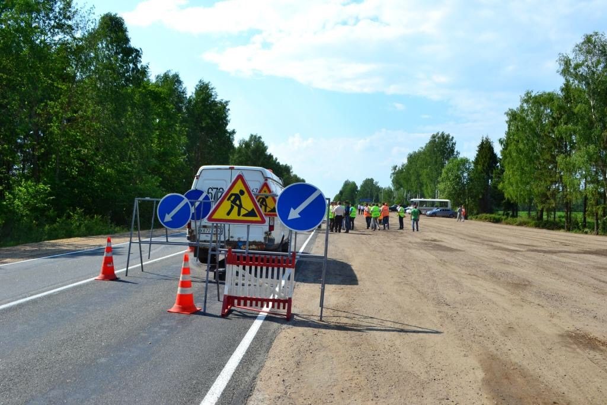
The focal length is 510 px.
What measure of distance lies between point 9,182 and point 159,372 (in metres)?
25.3

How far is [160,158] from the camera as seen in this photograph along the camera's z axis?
5022 centimetres

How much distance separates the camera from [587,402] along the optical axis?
4.55 meters

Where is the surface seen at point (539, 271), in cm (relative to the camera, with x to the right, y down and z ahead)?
(652, 192, 1420)

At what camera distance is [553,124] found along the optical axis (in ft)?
161

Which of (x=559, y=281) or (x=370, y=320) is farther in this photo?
(x=559, y=281)

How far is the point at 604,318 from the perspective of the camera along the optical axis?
330 inches

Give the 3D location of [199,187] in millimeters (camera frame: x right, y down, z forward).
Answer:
(-2503, -357, 12344)

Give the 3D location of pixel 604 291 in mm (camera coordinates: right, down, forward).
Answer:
(6620, 1957, 11289)

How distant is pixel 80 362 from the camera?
5121 mm

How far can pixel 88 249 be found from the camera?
56.4ft

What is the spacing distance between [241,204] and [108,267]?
396 centimetres

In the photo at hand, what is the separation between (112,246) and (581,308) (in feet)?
49.3

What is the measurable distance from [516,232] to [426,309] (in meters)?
32.9

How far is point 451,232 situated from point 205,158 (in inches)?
1654

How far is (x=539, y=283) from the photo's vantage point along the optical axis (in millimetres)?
11992

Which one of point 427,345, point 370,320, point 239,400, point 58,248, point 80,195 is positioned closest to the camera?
point 239,400

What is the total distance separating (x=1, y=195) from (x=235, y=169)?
1917 centimetres

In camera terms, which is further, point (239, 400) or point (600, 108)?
point (600, 108)

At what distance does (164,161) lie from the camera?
51062 millimetres

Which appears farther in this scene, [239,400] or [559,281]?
[559,281]

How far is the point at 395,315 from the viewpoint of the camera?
26.3 ft

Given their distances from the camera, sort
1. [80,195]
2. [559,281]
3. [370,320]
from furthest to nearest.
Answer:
1. [80,195]
2. [559,281]
3. [370,320]
